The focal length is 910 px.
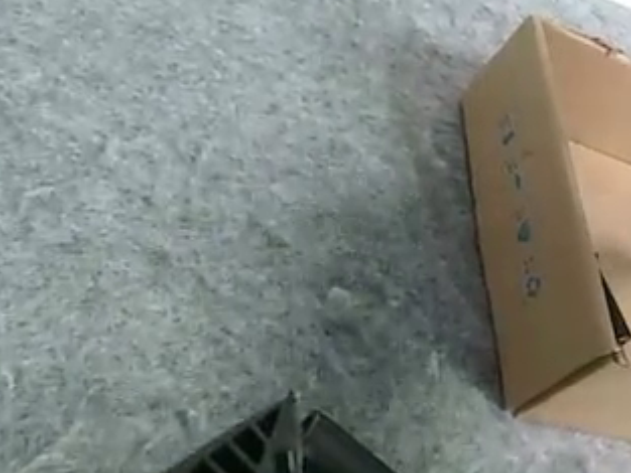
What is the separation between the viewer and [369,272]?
1.033ft

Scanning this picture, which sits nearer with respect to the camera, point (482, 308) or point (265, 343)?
point (265, 343)

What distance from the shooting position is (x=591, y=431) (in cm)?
32.1

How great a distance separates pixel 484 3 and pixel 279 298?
23.0cm

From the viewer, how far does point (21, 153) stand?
0.900 feet

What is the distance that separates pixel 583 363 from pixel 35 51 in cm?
20.0

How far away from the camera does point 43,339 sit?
245mm

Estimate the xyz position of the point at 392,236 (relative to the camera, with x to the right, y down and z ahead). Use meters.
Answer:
(0.028, 0.000, 0.330)

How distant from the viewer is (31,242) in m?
0.259

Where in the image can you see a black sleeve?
[355, 471]

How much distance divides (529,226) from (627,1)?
10.48 inches

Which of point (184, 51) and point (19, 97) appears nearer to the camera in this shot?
point (19, 97)

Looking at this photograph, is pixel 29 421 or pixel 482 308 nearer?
pixel 29 421

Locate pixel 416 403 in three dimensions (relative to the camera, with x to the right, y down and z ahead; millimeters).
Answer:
(33, 55, 293)

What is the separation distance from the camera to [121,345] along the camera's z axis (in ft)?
0.836

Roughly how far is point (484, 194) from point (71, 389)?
0.604ft

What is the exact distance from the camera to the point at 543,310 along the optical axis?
0.999ft

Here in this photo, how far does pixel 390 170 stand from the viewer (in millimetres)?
350
